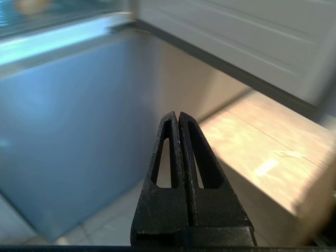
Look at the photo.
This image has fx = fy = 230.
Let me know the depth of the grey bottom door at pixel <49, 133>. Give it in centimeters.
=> 64.2
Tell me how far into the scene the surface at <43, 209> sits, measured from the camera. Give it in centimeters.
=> 79.2
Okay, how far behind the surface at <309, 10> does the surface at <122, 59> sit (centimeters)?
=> 35.1
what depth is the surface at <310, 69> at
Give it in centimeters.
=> 35.7
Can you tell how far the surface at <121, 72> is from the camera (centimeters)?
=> 70.0
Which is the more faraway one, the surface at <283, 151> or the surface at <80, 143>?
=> surface at <283, 151>
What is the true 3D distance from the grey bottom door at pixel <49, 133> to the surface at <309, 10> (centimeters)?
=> 65.4
